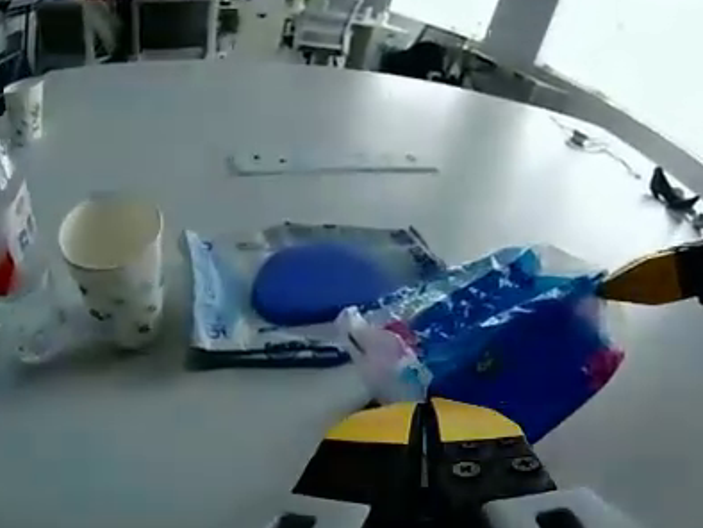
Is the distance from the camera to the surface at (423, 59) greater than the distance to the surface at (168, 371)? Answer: Yes
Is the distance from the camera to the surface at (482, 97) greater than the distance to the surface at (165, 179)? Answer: Yes
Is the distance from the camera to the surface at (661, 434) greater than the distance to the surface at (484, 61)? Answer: No
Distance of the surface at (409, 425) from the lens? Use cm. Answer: ~9.5 cm
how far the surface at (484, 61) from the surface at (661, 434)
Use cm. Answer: ~272.3 cm
